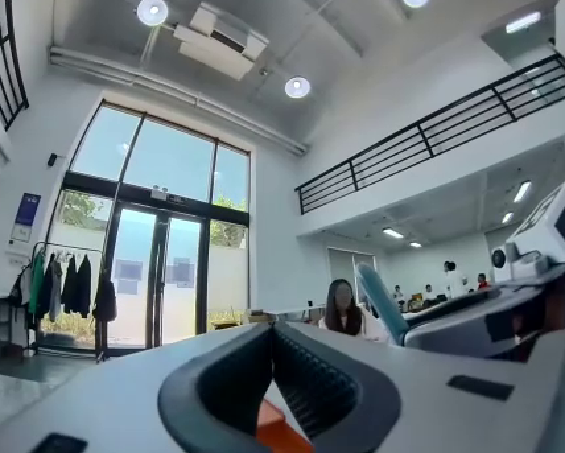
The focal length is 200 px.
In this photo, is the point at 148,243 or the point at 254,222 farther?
the point at 254,222

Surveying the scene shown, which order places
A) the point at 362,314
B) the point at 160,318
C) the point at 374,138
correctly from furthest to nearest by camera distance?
the point at 374,138 > the point at 160,318 > the point at 362,314

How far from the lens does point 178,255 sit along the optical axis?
3.097 m

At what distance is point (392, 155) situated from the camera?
334.5cm

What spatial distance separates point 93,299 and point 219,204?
272.5 centimetres

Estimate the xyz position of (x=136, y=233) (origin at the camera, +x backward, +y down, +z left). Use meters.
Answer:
(-2.721, 0.097, 2.322)

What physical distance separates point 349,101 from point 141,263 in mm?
5375

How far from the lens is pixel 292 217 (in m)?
4.666

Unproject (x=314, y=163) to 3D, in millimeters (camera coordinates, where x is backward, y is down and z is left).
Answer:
(-4747, -1556, -798)

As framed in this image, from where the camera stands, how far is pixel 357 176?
3.898 m

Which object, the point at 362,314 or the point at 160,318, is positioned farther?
the point at 160,318

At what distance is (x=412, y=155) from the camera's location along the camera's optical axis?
3079mm

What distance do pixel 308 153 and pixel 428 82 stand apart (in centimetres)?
311.3

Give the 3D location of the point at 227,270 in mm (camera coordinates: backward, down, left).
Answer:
(-3574, 817, 1021)

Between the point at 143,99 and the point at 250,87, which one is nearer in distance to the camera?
the point at 143,99

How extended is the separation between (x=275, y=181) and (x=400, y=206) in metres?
2.753

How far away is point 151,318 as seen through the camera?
8.287 ft

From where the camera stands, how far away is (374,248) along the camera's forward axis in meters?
7.162

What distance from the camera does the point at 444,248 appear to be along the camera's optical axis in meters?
5.955

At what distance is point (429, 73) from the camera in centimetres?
277.9

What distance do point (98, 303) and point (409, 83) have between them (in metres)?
6.309

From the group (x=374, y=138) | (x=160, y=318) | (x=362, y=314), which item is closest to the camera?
(x=362, y=314)

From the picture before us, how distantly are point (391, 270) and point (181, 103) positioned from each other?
27.794 ft
